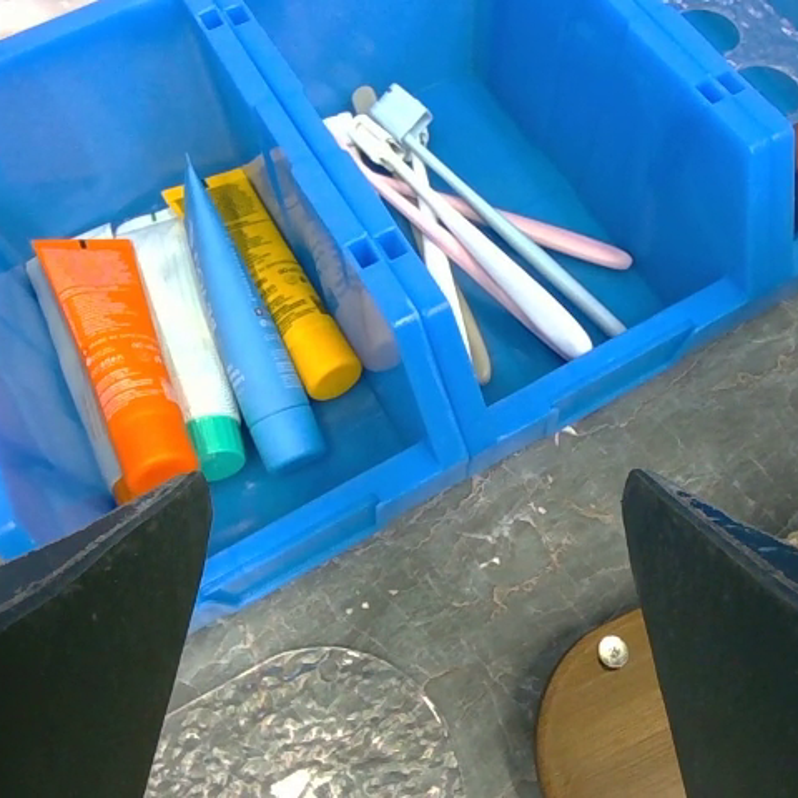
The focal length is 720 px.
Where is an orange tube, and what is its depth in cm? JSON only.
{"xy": [117, 358], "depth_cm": 29.8}
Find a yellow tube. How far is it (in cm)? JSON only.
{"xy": [283, 283], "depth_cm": 34.0}
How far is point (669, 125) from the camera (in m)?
0.30
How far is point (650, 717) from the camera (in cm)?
27.0
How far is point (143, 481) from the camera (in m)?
0.28
